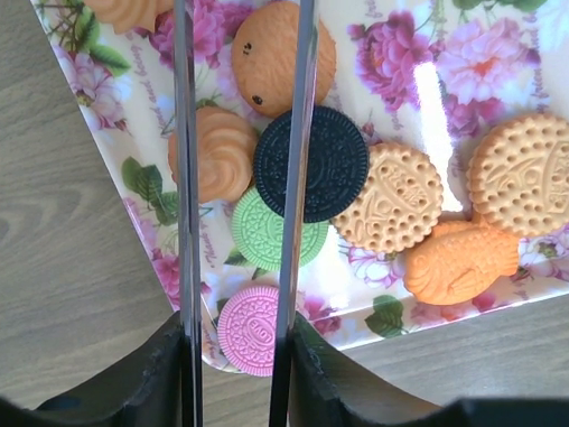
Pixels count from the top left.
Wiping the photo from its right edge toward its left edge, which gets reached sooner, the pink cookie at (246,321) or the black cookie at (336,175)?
the black cookie
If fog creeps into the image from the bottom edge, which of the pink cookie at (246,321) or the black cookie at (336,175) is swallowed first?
the pink cookie
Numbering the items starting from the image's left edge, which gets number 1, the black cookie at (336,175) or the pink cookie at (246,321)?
the pink cookie
